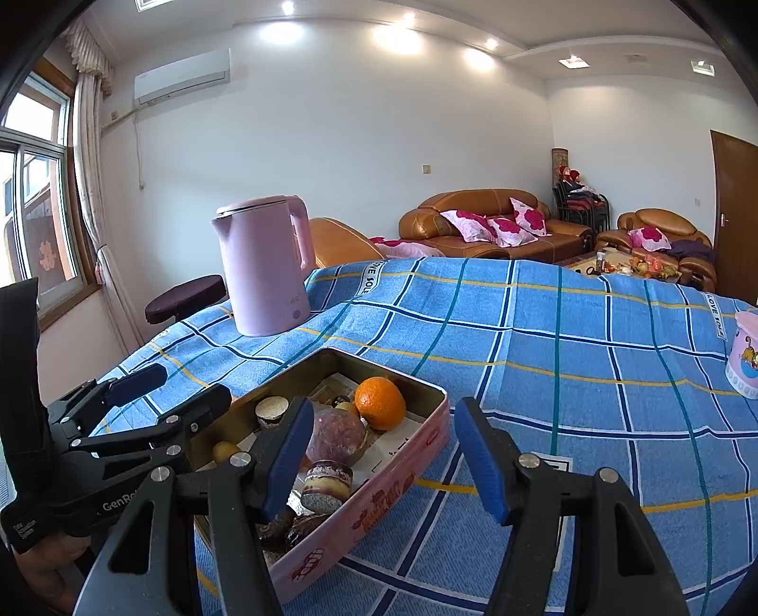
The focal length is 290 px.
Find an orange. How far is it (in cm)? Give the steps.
Pixel: (380, 403)
Edges: (367, 379), (393, 427)
Apparent size = √((393 − 367)² + (427 − 379)²) = 55 px
Actual size ≈ 4.6 cm
Depth = focal length × actual size ÷ apparent size = 290 × 4.6 ÷ 55 = 24.3 cm
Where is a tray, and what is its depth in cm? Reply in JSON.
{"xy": [346, 527], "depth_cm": 13.9}
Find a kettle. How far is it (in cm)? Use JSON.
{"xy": [264, 272], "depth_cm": 41.3}
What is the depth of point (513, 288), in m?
0.390
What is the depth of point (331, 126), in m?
1.992
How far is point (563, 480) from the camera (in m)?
0.067
